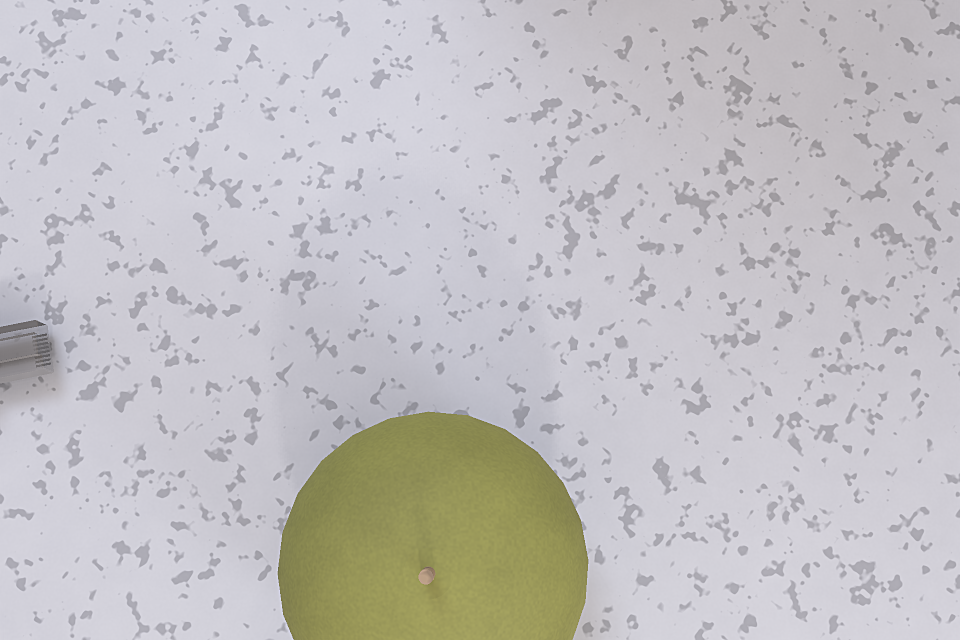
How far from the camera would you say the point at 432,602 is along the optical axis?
0.636 ft

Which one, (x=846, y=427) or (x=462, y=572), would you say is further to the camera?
(x=846, y=427)

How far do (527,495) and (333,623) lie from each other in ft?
0.139

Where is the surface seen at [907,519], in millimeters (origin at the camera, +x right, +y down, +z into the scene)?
(99, 46, 253)

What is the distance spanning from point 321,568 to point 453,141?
0.376 feet

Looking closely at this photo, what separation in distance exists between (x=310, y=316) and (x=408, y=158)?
1.79 inches

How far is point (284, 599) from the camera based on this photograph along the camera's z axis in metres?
0.210

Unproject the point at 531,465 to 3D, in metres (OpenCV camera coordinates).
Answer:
(0.010, 0.028, 0.213)

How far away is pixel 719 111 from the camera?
0.270 meters

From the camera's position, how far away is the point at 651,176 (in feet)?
0.877

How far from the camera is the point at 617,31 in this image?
0.898ft

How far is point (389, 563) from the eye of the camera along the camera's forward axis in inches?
7.70

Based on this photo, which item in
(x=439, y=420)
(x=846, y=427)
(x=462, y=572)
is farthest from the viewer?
(x=846, y=427)

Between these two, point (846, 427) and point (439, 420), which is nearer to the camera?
point (439, 420)

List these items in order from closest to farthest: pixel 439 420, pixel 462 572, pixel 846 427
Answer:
pixel 462 572
pixel 439 420
pixel 846 427

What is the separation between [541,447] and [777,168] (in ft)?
0.294

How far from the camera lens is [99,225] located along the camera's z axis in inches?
10.41

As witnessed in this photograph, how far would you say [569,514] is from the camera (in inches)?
8.39

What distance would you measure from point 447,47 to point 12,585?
0.163m

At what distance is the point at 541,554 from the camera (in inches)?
7.93

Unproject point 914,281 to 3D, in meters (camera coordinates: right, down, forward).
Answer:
(0.104, -0.009, 0.263)
